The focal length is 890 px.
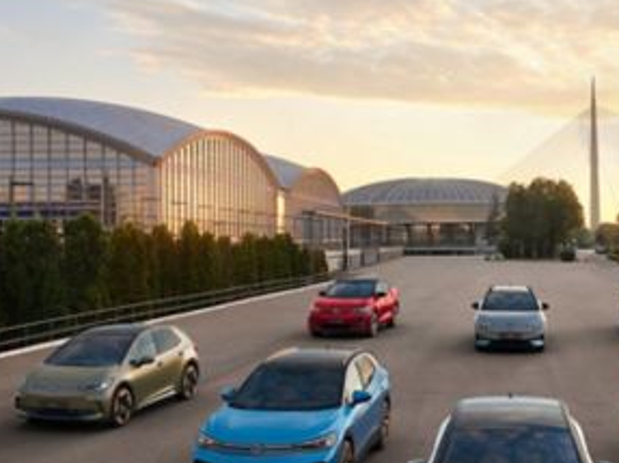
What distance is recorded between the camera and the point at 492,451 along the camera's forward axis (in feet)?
26.2

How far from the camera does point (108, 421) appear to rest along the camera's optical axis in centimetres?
1537

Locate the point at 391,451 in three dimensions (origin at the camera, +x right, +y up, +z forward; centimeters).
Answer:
(120, -326, 1304)

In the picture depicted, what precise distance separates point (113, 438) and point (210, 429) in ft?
14.2

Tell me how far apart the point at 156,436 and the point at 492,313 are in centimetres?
1131

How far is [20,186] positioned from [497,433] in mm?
82344

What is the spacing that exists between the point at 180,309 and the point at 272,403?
29.4 meters

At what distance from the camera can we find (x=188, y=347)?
18379mm

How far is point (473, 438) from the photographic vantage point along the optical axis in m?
8.25

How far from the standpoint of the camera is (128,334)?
663 inches

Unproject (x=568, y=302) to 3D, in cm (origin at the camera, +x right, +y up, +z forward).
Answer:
(1220, -332, 4082)

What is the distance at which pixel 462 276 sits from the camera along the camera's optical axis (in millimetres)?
67283

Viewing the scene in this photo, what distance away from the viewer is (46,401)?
50.3ft

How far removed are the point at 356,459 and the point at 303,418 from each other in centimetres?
126

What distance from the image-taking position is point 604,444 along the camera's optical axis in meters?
12.7

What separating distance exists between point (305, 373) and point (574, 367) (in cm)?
1047

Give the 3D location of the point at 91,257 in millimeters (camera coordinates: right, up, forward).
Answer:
(-7204, -1031, 33203)

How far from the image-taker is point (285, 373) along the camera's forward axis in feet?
40.1
